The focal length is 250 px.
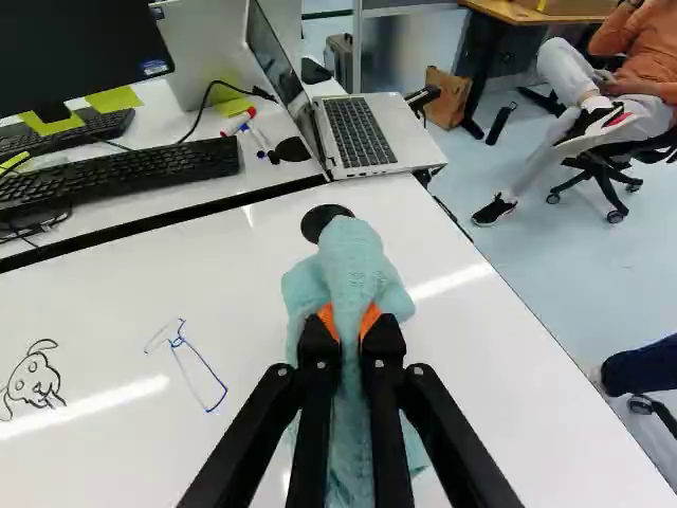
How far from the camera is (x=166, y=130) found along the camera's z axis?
0.560 meters

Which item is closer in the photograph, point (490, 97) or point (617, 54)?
point (617, 54)

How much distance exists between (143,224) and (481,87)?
2.314 metres

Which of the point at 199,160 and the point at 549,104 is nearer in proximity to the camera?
the point at 199,160

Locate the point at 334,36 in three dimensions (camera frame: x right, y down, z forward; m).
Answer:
(-0.111, -1.864, 2.040)

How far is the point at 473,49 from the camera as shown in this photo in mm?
1813

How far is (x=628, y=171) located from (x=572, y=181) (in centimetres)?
63.6

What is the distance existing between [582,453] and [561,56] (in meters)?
1.573

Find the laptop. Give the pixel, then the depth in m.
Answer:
[360,132], 0.527 m

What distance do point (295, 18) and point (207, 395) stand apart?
0.709 metres

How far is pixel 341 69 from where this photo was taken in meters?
2.006

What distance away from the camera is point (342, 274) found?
0.506 feet

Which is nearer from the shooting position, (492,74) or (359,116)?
(359,116)

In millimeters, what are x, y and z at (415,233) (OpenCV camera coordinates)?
(105, -48, 397)

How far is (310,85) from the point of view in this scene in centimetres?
68.7

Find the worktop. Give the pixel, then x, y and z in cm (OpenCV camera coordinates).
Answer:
(136, 275), at (-29.9, 1.6, 35.4)

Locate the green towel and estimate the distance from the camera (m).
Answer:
(352, 259), 0.163 m

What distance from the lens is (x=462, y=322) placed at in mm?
315

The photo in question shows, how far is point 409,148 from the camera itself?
49.7 centimetres

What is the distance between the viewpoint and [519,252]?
1.350 m
